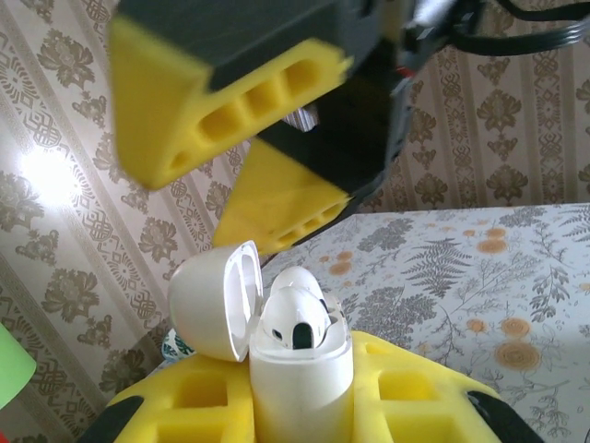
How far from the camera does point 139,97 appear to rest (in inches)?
3.25

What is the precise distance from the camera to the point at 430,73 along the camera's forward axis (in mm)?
648

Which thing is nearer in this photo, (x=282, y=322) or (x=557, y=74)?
(x=282, y=322)

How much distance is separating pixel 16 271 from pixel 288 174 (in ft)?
1.37

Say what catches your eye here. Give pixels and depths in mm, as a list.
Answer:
- white charging case (300, 365): 61 mm

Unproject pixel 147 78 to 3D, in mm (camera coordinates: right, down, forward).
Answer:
(-33, -32, 79)

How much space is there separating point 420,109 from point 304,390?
71.1 centimetres

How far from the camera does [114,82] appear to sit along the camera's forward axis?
0.283ft

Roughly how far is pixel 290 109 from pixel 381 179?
0.09 metres

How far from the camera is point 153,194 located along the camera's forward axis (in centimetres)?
55.9

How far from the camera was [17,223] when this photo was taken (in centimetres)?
42.1

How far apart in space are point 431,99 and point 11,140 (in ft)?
2.14

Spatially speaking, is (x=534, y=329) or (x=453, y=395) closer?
(x=453, y=395)

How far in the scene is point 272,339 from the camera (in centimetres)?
7.0

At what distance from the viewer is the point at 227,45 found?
7.4cm

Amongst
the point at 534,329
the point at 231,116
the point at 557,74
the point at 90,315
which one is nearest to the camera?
the point at 231,116

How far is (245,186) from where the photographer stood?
0.17 metres

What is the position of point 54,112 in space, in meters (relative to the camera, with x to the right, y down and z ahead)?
(-0.311, -0.141, 0.455)
